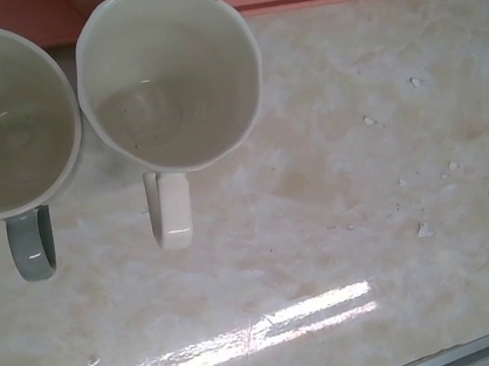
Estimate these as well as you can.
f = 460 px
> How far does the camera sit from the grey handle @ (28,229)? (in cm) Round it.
21
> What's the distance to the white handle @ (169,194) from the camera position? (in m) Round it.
0.21
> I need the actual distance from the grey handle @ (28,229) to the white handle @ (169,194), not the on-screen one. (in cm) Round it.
7
